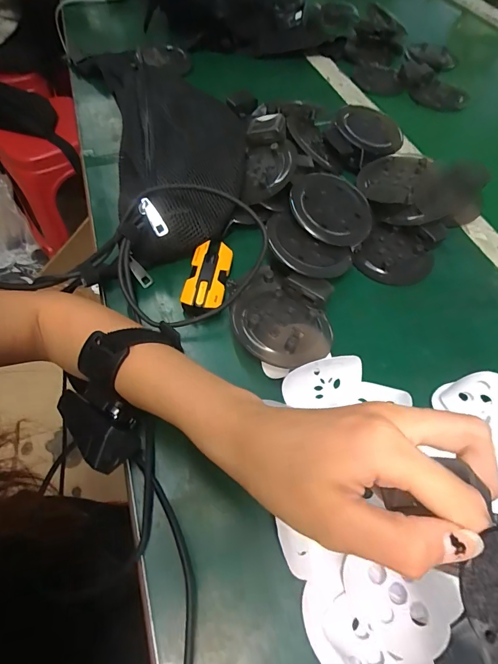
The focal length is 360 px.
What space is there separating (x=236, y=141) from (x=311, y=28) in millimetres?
376

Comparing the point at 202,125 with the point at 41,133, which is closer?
the point at 202,125

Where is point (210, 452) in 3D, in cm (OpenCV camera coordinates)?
(-2.1, 6.2, 19.3)

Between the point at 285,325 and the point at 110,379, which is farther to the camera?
the point at 285,325

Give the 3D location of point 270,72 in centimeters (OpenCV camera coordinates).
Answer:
(3.6, -44.4, 59.4)

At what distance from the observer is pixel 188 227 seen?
34.7 cm

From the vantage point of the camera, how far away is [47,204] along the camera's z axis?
1106 millimetres

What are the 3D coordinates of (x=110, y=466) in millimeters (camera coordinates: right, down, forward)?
(-93, 90, 247)

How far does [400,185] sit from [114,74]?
0.46 metres

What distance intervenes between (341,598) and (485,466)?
138 mm

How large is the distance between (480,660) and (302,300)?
10.04 inches

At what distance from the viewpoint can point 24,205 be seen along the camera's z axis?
1145 mm

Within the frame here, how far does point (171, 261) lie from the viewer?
0.36 metres

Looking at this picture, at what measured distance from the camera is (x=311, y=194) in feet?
1.19

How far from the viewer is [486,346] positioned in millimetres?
339

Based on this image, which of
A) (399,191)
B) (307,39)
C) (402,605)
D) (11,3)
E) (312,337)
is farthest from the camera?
(11,3)

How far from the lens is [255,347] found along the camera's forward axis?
300mm

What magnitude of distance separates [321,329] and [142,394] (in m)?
0.17

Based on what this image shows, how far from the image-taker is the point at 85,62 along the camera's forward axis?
1.808 feet

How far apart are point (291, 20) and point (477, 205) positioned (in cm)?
45.3

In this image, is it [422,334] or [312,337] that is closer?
[312,337]

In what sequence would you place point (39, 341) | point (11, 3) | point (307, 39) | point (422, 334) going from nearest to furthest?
point (39, 341)
point (422, 334)
point (307, 39)
point (11, 3)

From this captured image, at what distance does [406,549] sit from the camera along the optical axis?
13.8cm
